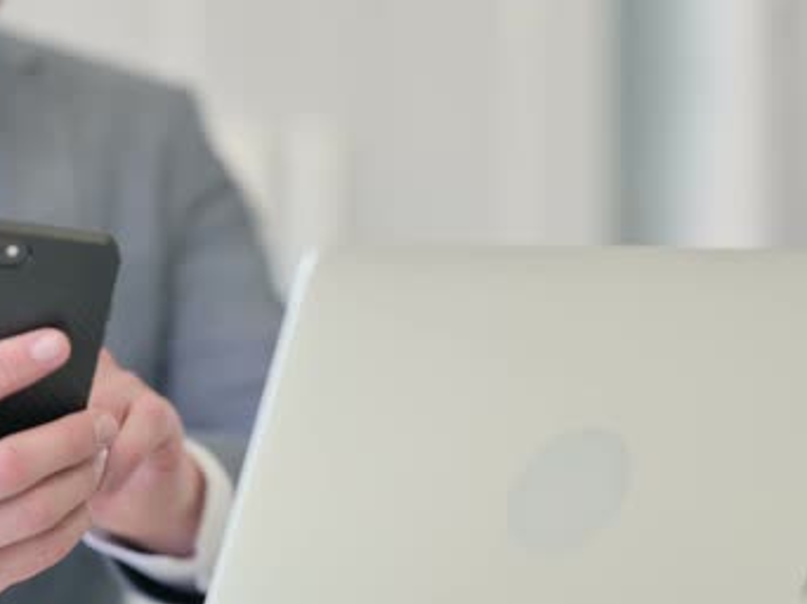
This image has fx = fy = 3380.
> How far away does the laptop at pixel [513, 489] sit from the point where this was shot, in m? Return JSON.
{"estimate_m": 1.47}
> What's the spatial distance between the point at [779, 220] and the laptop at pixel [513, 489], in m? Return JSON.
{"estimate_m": 1.93}
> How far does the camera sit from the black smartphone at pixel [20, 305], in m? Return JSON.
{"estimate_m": 1.44}
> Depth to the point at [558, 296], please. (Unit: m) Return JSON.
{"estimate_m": 1.44}
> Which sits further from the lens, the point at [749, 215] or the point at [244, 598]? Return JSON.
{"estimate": "point at [749, 215]"}
